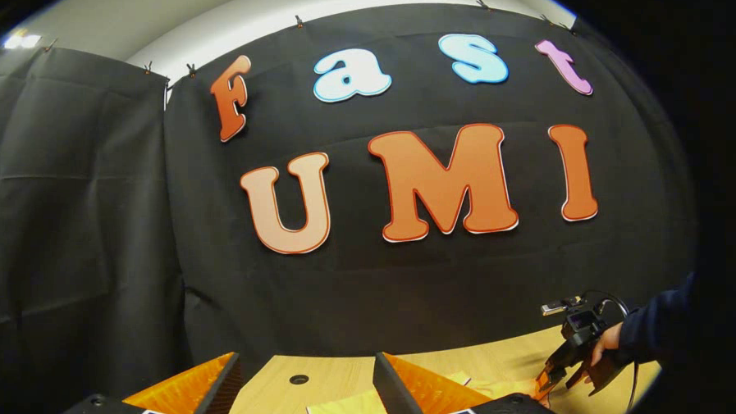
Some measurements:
What's the distance to the surface at column 503, row 358 from the camera position?
Answer: 21.0 inches.
What's the distance to the surface at column 351, row 391 from the camera position?
Answer: 19.5 inches.
What's the distance to the surface at column 203, row 69 from the camera position?
Answer: 34.8 inches.
What's the distance to the surface at column 384, row 225 from the camera position?
Answer: 27.5 inches.
What's the distance to the surface at column 328, row 108 from the camera position?
Answer: 29.0 inches.
